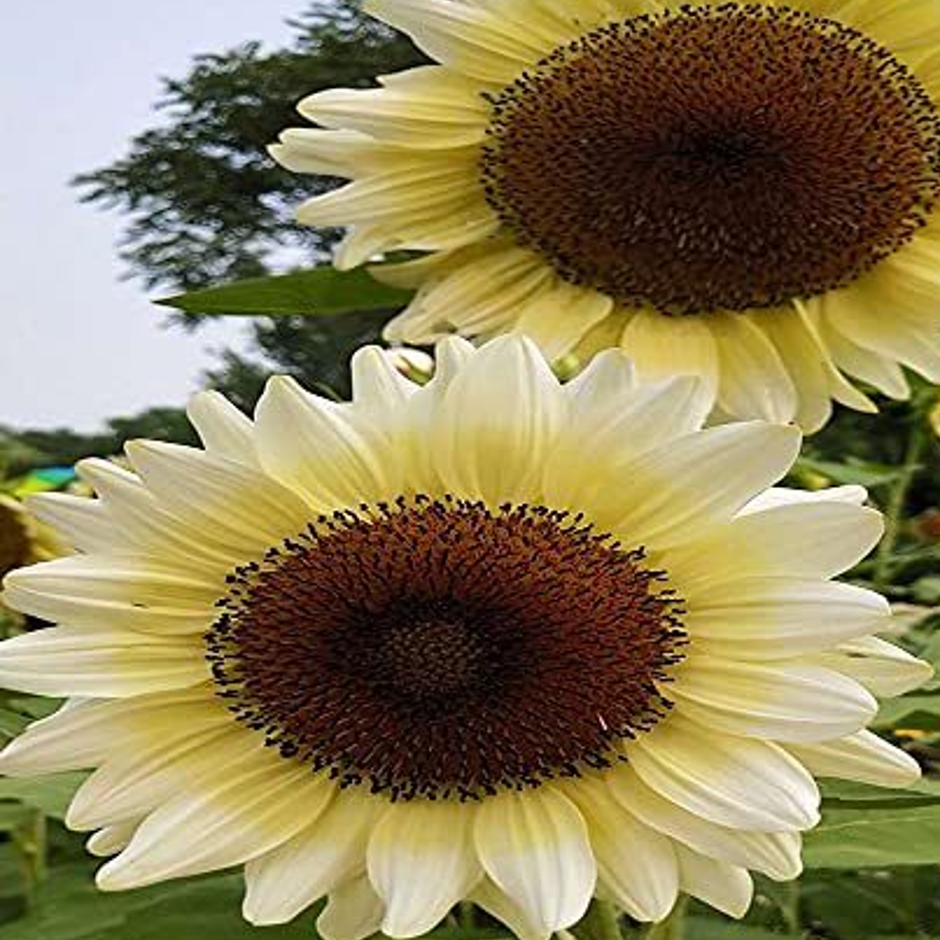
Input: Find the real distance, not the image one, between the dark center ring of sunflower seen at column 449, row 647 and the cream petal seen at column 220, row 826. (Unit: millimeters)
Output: 55 millimetres
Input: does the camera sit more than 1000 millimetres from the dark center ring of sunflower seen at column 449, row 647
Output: no
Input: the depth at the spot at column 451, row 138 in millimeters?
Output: 655 millimetres
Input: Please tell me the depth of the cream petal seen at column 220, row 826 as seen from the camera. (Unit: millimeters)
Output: 511 millimetres
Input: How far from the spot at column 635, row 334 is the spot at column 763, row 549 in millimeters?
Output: 134 millimetres
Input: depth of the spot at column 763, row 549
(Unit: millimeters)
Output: 513 millimetres
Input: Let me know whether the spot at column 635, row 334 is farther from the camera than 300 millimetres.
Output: yes
